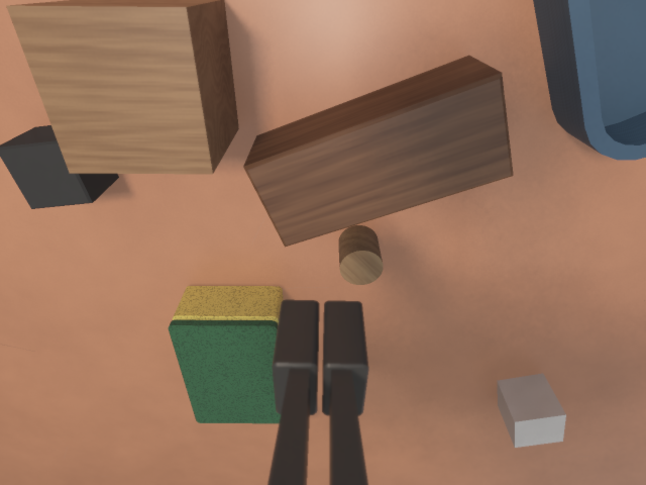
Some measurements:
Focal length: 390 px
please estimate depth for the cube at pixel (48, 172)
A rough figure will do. Around 16 centimeters.
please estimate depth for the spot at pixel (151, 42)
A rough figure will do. Around 12 centimeters.
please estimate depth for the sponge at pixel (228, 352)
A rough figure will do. Around 21 centimeters.
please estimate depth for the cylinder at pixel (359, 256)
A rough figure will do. Around 19 centimeters.
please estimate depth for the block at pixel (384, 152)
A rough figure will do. Around 15 centimeters.
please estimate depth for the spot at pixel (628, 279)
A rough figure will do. Around 23 centimeters.
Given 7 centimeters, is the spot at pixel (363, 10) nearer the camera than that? No
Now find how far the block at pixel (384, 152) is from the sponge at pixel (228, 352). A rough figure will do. Close to 14 centimeters.
